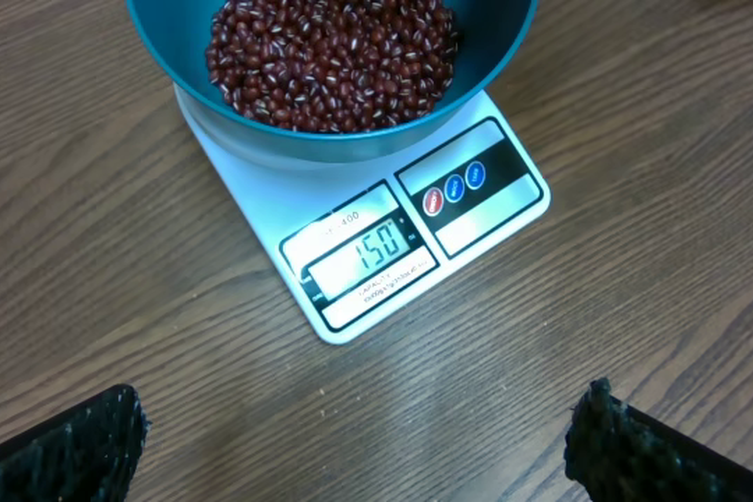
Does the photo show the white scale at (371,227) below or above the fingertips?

Above.

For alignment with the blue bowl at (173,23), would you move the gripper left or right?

Left.

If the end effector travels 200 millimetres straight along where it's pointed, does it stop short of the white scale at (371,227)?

No.

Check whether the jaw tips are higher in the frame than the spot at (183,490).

Yes.

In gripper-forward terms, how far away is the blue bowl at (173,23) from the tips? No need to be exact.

15 centimetres.

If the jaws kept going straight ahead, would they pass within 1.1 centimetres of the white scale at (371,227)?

No.

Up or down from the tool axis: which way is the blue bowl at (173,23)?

Up.

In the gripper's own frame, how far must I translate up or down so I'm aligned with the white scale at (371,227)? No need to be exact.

Down by 2 centimetres.

